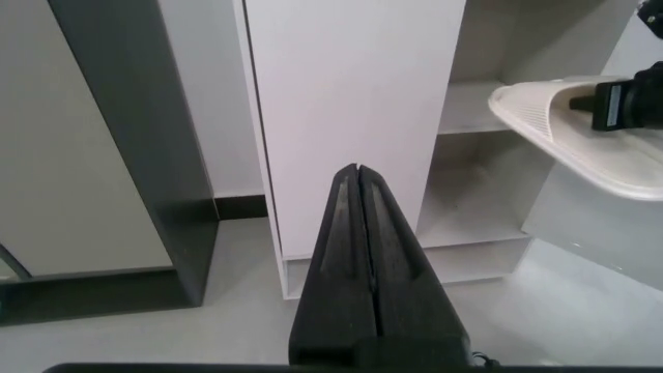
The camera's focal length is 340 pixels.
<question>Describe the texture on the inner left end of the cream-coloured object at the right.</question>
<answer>fine ridges or a mesh-like grid</answer>
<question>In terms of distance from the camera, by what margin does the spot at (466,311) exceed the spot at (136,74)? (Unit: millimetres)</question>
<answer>207 millimetres</answer>
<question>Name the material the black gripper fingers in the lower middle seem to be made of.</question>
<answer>black plastic</answer>
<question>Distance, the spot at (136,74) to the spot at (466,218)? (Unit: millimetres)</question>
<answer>626 millimetres</answer>
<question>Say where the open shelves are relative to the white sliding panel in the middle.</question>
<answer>The open shelves are to the right of the white panel.</answer>
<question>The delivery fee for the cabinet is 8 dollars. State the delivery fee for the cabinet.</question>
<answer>The delivery fee for the cabinet is 8 dollars.</answer>
